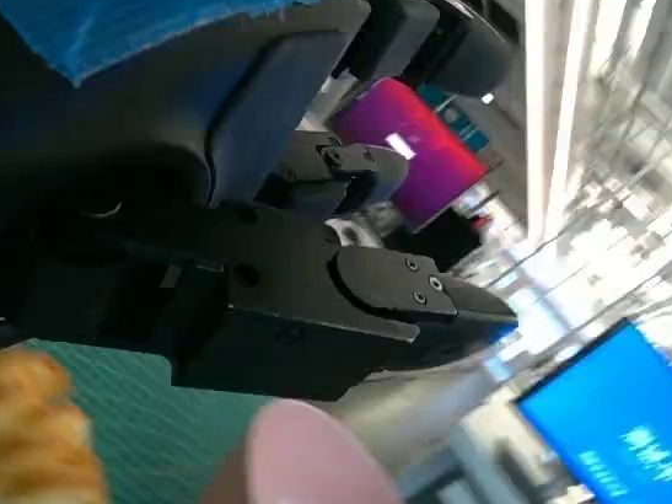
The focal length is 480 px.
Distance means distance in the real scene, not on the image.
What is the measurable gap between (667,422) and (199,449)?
111.1cm

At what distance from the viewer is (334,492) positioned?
37.7 cm

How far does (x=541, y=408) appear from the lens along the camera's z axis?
1069 millimetres

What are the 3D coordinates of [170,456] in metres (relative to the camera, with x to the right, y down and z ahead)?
(-0.116, 0.143, 0.337)

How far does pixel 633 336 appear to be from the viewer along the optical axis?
41.13 inches

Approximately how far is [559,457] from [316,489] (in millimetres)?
922

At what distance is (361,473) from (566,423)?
877 millimetres

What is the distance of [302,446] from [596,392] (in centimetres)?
94.6

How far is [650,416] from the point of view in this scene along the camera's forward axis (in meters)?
1.052

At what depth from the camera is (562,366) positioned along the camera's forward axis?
107.4 cm

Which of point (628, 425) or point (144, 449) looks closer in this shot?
point (144, 449)

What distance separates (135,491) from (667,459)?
1.193m

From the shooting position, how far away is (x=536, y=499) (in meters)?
1.079

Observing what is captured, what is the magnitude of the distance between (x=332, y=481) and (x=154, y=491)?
13.5 cm

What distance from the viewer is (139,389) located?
0.358m

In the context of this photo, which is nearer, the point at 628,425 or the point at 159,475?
the point at 159,475

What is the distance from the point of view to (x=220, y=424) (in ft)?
1.352

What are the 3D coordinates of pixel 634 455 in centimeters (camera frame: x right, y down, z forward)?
(67.4, 45.9, 105.7)

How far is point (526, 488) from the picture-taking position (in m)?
1.081

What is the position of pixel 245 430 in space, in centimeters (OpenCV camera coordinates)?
(-8.2, 16.3, 43.9)
